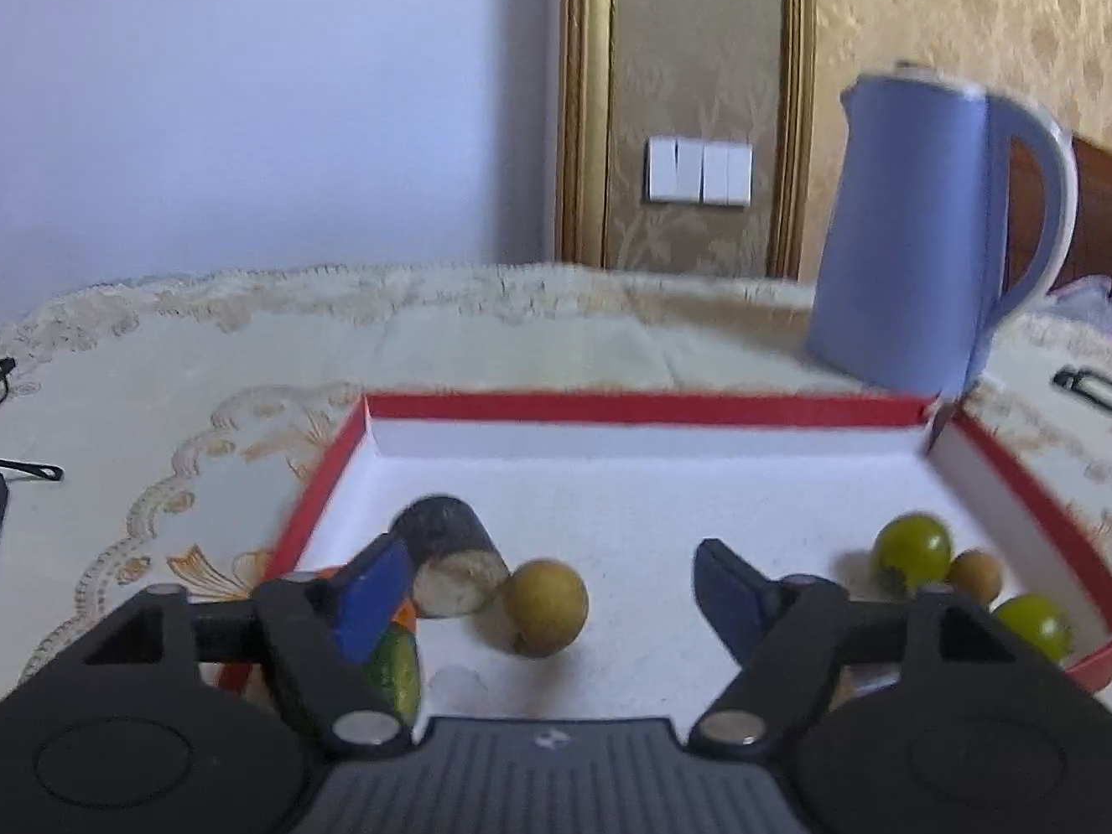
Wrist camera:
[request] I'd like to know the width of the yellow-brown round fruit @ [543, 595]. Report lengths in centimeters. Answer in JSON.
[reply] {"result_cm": 2.5}
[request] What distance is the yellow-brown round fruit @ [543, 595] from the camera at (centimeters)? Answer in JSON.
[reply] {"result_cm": 18.7}
